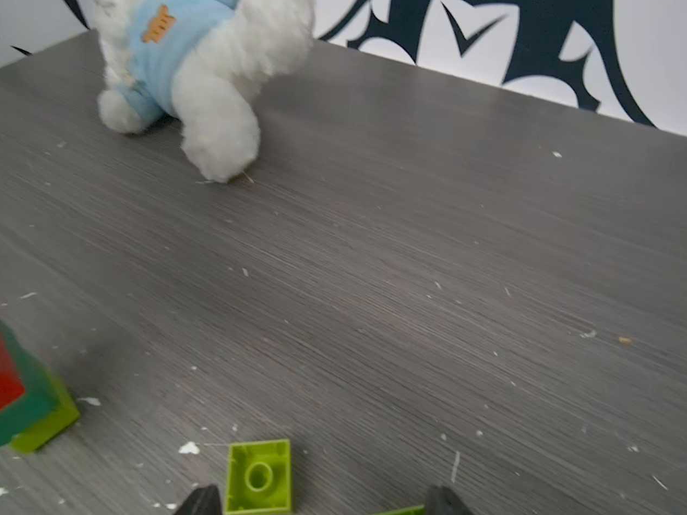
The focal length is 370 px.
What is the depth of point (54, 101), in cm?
47.5
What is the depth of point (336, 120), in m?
0.427
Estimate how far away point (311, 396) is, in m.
0.231
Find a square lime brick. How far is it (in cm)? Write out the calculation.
Position in the image: (258, 461)
Endpoints: (227, 479), (290, 477)
Size in the image = sqrt((290 - 227)^2 + (479 - 477)^2) = 63 px
Real size: about 3.2 cm
Distance from the camera = focal length * real size / size in the image = 370 * 3.2 / 63 = 18.8 cm
